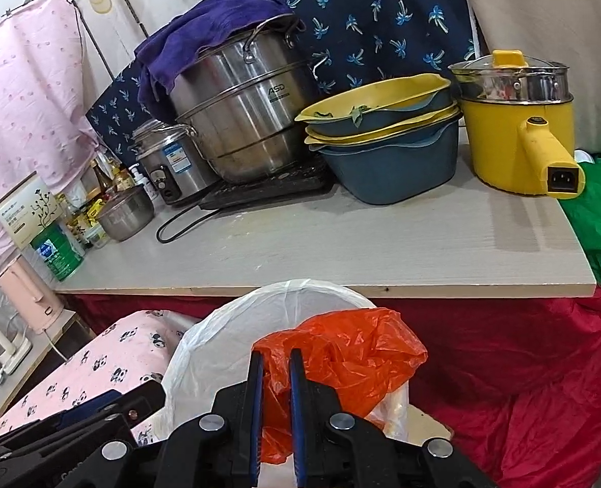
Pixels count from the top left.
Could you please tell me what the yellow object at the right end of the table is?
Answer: It is a yellow electric cooking pot with a handle and a lid.
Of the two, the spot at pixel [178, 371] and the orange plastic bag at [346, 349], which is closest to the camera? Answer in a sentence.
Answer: The orange plastic bag at [346, 349] is closer to the camera.
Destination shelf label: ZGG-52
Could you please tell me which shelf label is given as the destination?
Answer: Shelf label ZGG-52
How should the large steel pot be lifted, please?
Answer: Keep it level, using both side handles.
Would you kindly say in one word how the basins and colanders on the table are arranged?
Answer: Stacked
